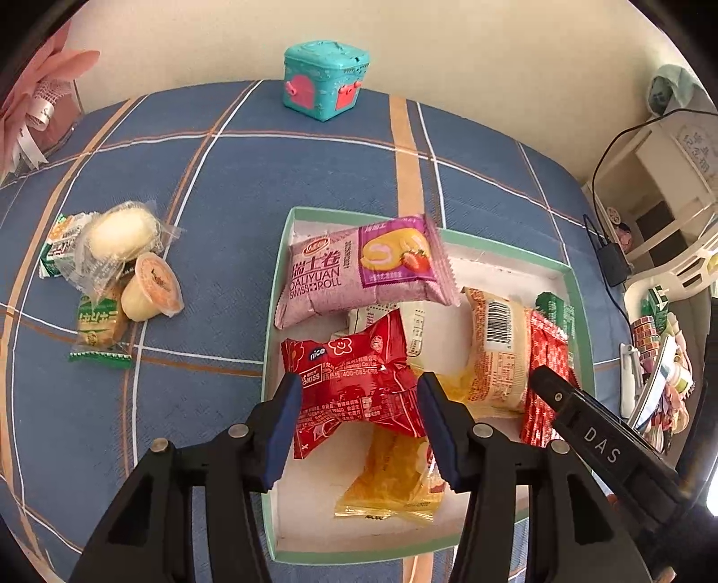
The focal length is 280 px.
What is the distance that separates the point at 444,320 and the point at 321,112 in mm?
257

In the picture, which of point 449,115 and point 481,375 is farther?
point 449,115

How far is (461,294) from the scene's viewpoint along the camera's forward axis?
0.216 m

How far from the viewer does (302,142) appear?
238 mm

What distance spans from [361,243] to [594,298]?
35.0 centimetres

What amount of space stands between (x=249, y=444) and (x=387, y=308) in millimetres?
124

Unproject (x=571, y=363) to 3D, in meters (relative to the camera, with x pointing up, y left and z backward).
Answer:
(-0.050, -0.194, -0.192)

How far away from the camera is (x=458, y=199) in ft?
0.833

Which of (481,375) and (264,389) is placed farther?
(481,375)

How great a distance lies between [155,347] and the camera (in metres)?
0.153

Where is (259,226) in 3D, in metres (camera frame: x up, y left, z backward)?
(0.063, 0.076, -0.198)

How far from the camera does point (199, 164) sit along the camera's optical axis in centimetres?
20.5

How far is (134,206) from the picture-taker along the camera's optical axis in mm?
136

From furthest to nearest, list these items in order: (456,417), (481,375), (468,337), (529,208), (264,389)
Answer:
1. (529,208)
2. (468,337)
3. (481,375)
4. (264,389)
5. (456,417)

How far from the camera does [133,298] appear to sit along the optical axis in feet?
0.443

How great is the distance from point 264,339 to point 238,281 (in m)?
0.046

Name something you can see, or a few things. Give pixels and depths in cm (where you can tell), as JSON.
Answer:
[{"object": "crinkly red candy pack", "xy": [354, 381], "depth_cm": 12.9}, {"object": "green-rimmed tray", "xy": [570, 281], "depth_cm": 23.5}, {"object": "loose snacks", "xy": [112, 278]}]

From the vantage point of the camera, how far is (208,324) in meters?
0.168
